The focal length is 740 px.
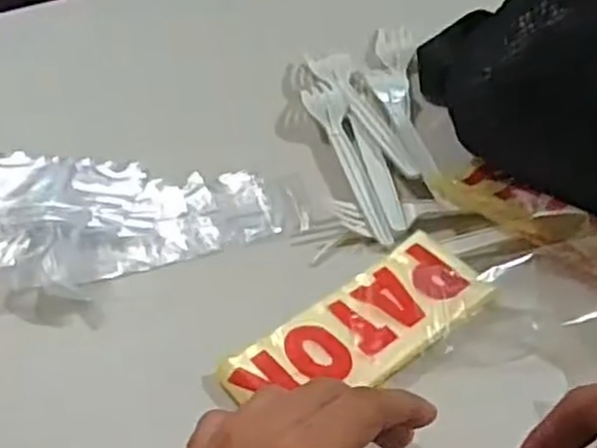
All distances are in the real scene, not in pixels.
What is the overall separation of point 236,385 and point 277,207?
126 millimetres

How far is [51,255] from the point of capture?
1.290ft

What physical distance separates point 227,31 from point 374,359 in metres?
0.41

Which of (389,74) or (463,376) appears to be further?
(389,74)

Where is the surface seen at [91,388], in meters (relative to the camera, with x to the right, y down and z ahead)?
(-0.098, 0.077, 0.339)

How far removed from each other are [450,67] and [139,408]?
0.905 ft

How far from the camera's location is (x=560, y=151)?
394mm

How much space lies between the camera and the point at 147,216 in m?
0.41

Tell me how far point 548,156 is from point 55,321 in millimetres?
268

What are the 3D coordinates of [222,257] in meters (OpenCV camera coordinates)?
(-0.041, 0.019, 0.398)

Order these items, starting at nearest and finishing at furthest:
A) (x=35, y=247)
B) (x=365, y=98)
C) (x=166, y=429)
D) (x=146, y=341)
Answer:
(x=166, y=429), (x=146, y=341), (x=35, y=247), (x=365, y=98)

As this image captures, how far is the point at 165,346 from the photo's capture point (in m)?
0.35

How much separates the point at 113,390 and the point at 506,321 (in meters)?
0.18

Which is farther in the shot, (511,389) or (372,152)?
(372,152)

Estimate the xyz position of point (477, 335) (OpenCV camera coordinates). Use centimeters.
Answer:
(8.3, 5.2, 34.4)

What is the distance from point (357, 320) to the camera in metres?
0.34

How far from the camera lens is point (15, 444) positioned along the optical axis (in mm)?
316

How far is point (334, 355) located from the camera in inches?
12.93

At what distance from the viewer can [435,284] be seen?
35.5cm

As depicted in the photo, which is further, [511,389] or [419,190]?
[419,190]

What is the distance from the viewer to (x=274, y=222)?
1.360 feet

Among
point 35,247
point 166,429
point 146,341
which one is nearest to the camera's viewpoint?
point 166,429

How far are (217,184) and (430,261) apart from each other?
139 mm
